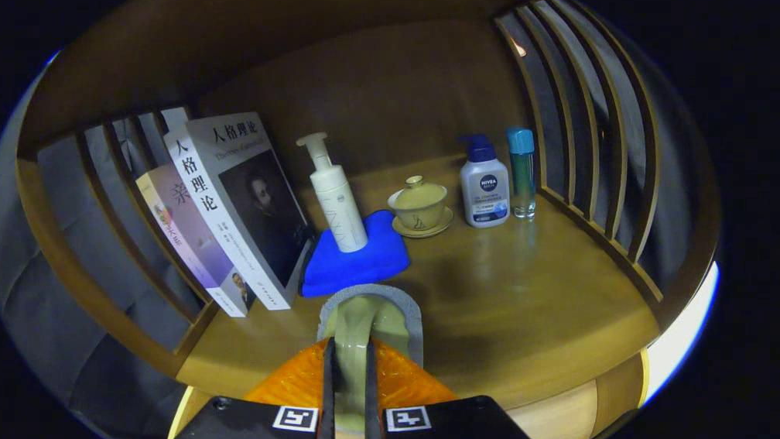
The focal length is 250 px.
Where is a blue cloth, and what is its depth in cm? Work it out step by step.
Position in the image: (336, 269)
Edge pixels: (305, 273), (402, 237)
Size in the image = √((402 - 305)² + (273 - 237)²) = 103 px
Physical size ≈ 13.0 cm
Depth = focal length × physical size / size in the image = 250 × 13.0 / 103 = 31.6 cm
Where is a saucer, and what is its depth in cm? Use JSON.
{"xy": [401, 231], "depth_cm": 33.6}
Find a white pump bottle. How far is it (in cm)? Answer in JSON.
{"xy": [330, 182], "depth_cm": 29.0}
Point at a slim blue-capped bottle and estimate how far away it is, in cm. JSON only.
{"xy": [519, 134], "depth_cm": 22.8}
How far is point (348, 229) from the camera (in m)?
0.319
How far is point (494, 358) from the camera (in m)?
0.159
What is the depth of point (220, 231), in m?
0.233
